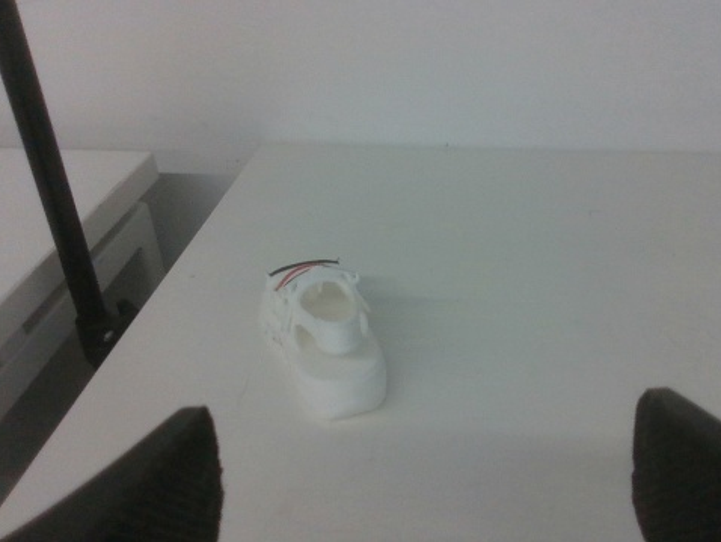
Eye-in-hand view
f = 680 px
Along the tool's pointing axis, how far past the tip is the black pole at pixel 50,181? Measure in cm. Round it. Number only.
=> 32
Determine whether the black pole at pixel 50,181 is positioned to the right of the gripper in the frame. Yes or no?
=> No.
